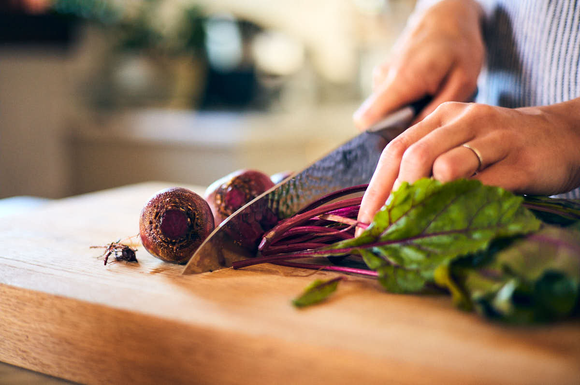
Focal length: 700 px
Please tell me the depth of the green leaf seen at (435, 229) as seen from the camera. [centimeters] 39.6
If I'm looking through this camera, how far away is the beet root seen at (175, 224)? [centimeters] 46.0
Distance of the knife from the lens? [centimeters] 50.0
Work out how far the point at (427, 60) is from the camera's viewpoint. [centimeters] 60.8
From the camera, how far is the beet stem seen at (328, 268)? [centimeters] 45.0
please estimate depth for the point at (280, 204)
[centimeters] 48.6
